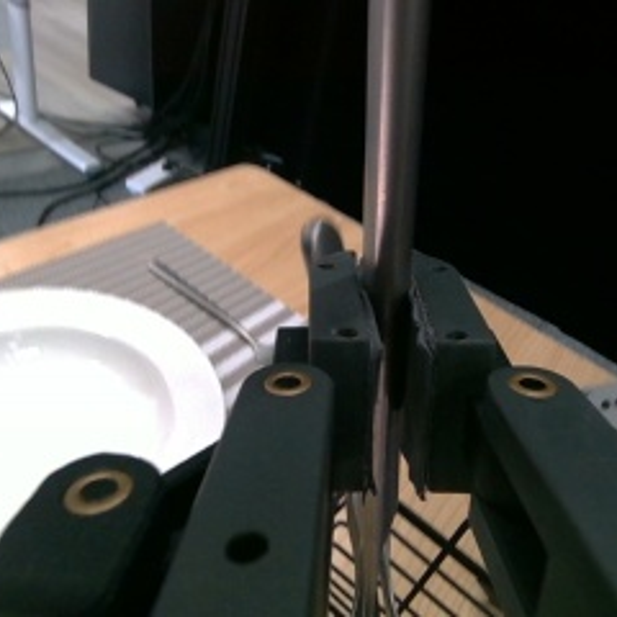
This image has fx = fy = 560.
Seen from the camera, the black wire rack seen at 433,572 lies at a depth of 319 millimeters.
